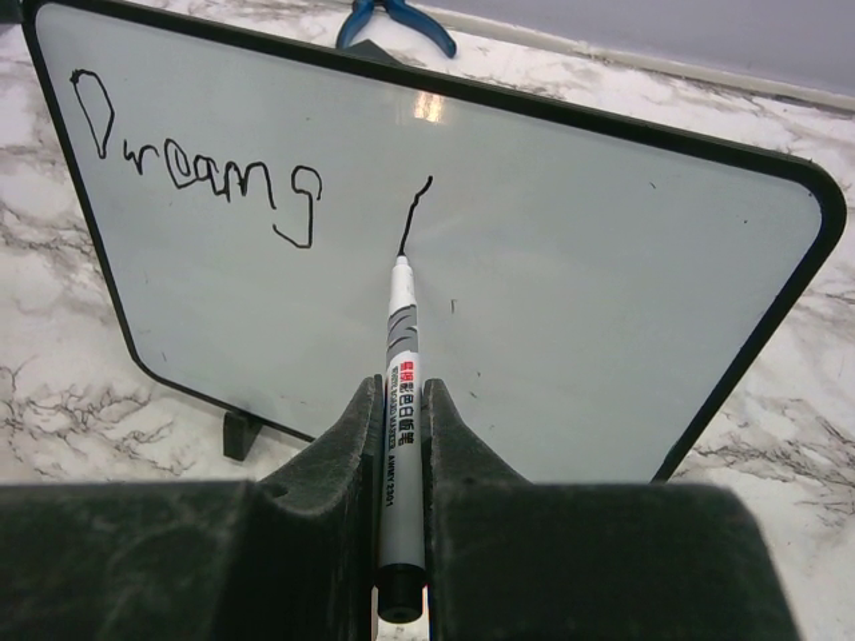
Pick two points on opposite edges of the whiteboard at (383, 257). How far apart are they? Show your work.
Actual size: about 29.5 cm
Edges: (77, 188), (761, 343)
Size in pixels = sqrt((761 - 77)^2 + (343 - 188)^2) = 701 px
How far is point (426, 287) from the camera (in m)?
0.215
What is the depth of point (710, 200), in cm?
16.3
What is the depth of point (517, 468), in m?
0.267
